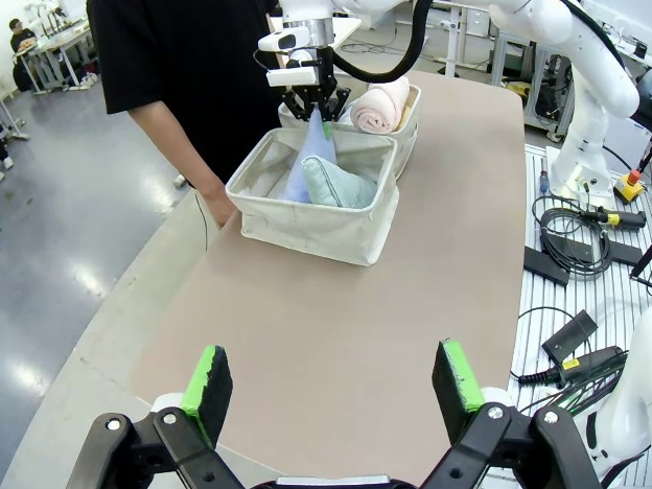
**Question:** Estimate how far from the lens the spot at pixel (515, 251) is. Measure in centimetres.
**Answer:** Depth: 67.7 centimetres.

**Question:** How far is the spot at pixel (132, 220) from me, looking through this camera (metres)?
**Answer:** 2.169 metres.

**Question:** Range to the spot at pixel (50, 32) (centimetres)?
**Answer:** Somewhere near 328.9 centimetres.

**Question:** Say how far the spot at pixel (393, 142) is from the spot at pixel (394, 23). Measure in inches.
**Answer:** Around 173.1 inches.

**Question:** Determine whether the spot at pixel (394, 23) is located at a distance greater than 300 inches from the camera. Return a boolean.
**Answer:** false

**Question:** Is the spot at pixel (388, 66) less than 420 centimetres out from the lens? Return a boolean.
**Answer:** true

